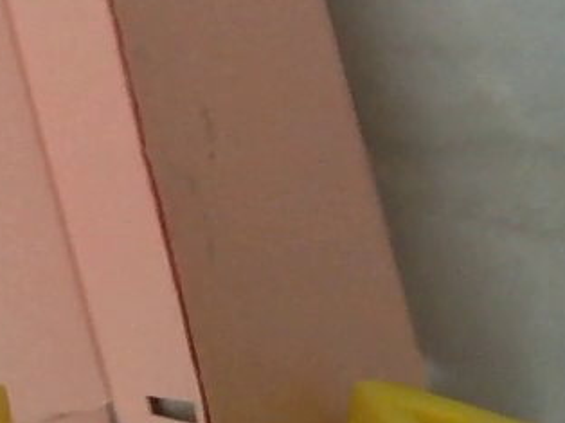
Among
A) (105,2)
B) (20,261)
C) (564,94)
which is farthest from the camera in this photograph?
(20,261)

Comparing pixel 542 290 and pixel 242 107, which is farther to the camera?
pixel 542 290

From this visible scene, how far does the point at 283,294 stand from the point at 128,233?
0.077 feet

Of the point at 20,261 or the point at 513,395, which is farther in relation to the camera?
the point at 20,261

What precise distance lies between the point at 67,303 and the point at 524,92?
9.7 centimetres

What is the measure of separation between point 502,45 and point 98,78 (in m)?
0.062

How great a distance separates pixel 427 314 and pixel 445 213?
0.019 meters

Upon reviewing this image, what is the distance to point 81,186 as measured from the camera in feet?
0.379

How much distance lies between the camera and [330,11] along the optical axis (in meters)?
0.127

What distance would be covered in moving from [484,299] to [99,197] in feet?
0.215

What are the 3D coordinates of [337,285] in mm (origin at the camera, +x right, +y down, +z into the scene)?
(7, 10, 103)

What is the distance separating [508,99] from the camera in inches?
4.53

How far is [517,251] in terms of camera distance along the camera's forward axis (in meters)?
0.120

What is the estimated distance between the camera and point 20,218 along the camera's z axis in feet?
0.486

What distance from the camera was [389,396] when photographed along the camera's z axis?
88 millimetres

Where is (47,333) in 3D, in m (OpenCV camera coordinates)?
(-0.050, 0.026, 0.149)

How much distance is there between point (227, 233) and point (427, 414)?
0.032m

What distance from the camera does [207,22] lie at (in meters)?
0.095

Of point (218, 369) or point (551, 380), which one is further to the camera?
point (551, 380)

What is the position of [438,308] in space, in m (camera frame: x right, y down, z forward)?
(0.026, 0.016, 0.130)

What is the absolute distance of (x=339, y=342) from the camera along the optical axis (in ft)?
0.334

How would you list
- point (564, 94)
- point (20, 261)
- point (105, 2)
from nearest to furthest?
1. point (105, 2)
2. point (564, 94)
3. point (20, 261)

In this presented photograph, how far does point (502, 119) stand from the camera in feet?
0.382
